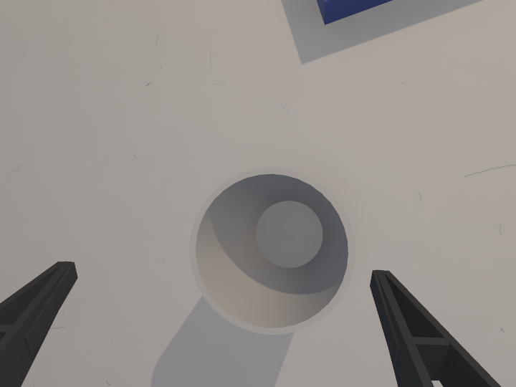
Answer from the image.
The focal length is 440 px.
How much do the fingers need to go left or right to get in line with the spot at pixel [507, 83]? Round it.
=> Probably 7 inches to the right.
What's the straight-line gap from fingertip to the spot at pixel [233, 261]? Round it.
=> About 5 inches straight-line.
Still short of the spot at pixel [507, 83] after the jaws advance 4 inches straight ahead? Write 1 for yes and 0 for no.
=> 1
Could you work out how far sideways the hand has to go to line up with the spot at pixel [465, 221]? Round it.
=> I'd say 6 inches to the right.
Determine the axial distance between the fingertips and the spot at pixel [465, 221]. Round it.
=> The spot at pixel [465, 221] is 6 inches ahead.
